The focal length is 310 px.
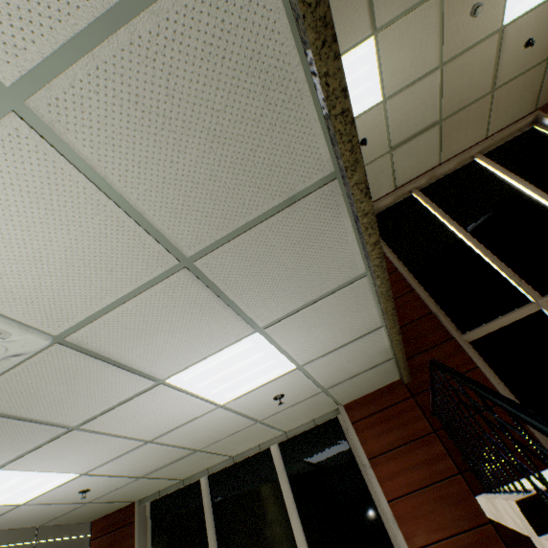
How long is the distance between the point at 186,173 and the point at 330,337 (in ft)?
7.08

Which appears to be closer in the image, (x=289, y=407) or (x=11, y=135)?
(x=11, y=135)

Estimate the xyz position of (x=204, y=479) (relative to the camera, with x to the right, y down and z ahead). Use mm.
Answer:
(-1184, 3503, 5092)

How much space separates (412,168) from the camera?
6.46 meters

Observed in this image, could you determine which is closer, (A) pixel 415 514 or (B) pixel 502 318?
(A) pixel 415 514

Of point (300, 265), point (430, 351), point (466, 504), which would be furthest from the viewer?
point (430, 351)

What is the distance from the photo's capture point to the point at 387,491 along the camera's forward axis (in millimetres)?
3998

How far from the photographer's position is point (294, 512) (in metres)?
4.36

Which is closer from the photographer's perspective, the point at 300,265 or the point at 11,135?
the point at 11,135

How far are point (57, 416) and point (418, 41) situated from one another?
656 cm

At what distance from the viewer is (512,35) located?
16.9 feet

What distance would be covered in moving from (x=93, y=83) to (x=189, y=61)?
0.35 m

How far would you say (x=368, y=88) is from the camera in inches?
197

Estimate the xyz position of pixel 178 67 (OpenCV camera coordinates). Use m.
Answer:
(-0.35, -0.75, 1.13)

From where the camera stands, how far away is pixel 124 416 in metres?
2.89

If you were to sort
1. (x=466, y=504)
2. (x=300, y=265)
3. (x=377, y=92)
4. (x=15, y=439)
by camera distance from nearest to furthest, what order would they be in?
(x=300, y=265) < (x=15, y=439) < (x=466, y=504) < (x=377, y=92)

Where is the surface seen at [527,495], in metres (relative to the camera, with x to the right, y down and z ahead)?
(1.52, 1.33, 1.86)

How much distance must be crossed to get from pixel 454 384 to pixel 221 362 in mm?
3516

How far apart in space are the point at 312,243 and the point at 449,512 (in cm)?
395

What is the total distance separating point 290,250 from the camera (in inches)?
78.1

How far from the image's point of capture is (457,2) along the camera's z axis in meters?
4.55

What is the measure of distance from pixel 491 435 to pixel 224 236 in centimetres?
436

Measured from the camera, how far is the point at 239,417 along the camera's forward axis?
150 inches
